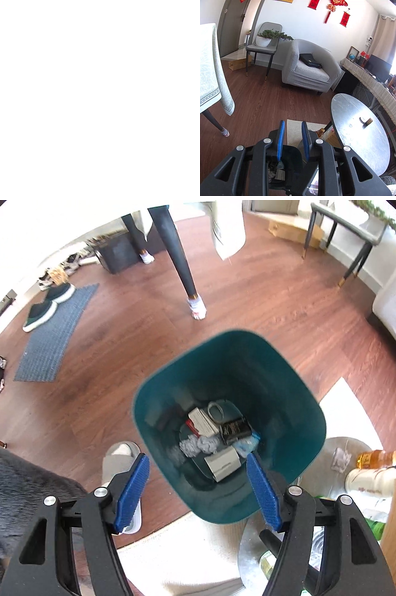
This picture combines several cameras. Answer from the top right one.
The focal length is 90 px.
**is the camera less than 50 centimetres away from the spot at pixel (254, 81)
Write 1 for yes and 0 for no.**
0

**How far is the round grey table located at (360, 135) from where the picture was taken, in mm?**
273

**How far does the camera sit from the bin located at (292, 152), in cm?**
43.3

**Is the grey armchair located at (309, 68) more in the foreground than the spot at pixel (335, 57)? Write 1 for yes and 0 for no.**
1

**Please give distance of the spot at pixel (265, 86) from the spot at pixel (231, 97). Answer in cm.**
80.7

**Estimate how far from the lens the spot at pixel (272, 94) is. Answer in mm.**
1073

